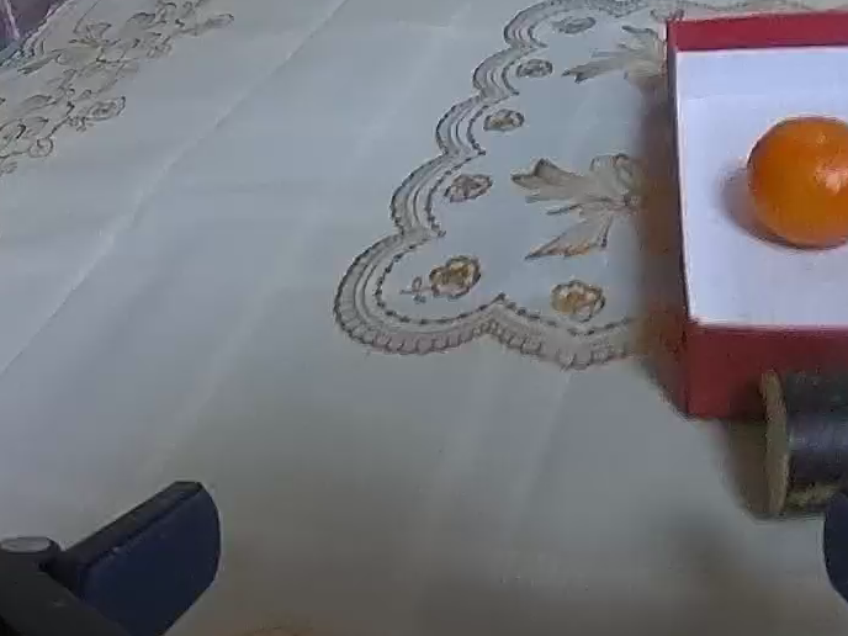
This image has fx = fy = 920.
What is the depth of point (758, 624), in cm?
18.5
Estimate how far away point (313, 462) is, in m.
0.242
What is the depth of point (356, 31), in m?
0.487
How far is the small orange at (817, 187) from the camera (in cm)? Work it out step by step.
Physical size ≈ 4.1 cm
Edges: (817, 117), (817, 247)
Size in the image = 247 - 117 = 130 px
Depth = focal length · physical size / size in the image = 920 · 4.1 / 130 = 29.0 cm
